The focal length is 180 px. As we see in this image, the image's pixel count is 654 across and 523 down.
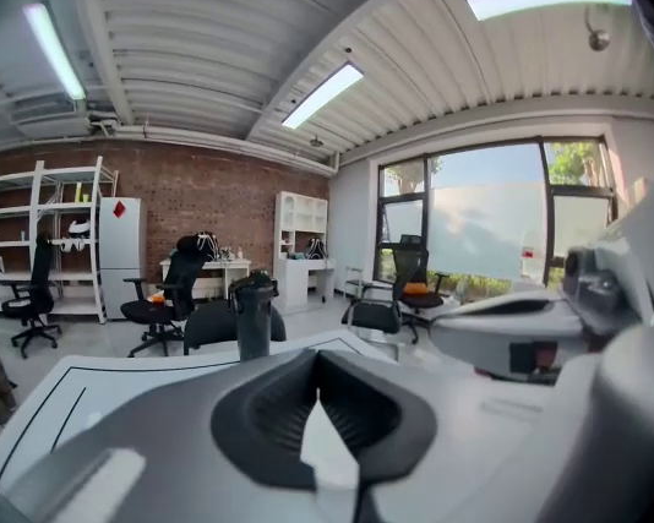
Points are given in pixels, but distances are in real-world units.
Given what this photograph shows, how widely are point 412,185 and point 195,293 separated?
3.85m

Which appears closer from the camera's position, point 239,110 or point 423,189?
point 239,110

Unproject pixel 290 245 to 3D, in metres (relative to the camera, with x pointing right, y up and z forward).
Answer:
(-0.639, 0.283, 3.222)

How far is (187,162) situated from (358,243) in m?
3.13

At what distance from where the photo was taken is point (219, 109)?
1.84 m

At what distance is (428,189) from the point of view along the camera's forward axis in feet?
8.41

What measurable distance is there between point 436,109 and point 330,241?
2873 mm

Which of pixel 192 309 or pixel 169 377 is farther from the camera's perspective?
pixel 192 309

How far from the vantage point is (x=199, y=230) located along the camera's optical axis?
2455mm

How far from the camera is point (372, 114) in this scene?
2110 mm

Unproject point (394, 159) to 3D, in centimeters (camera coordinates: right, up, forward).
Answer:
(119.5, 175.1, 287.9)

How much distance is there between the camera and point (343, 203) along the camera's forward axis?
11.606ft

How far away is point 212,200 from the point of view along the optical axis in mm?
2516

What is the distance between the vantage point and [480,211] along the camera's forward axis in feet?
6.78

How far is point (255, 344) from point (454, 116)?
308.1 centimetres

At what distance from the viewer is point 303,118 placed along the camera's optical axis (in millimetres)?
1818

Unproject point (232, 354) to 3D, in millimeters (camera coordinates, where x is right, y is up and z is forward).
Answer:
(-226, -228, 388)

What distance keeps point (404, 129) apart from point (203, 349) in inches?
149.72

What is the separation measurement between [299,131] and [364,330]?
311.9 centimetres

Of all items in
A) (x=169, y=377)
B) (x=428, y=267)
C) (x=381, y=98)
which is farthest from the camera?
(x=428, y=267)

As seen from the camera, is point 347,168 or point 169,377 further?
point 347,168

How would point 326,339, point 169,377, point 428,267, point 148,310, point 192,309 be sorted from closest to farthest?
point 169,377 < point 326,339 < point 148,310 < point 192,309 < point 428,267

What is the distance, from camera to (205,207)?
2.46m
